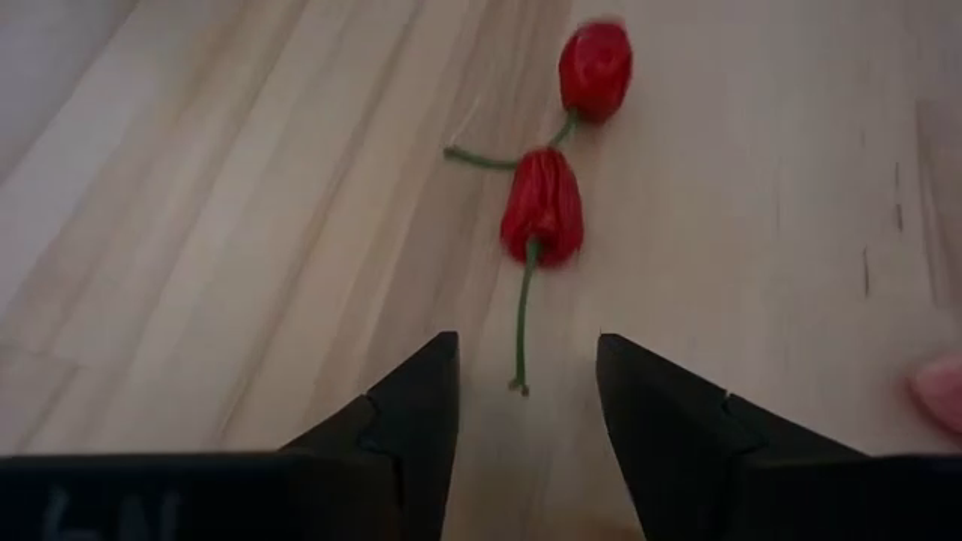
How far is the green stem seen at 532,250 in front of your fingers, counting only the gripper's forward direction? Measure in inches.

0.8 inches

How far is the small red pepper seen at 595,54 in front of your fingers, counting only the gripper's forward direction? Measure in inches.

1.8 inches

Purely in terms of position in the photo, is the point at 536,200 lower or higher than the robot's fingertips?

higher

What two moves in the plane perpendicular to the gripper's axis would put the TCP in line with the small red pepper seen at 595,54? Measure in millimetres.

right: 19 millimetres; up: 67 millimetres

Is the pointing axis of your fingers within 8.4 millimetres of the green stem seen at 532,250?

no

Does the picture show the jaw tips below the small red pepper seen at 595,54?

yes

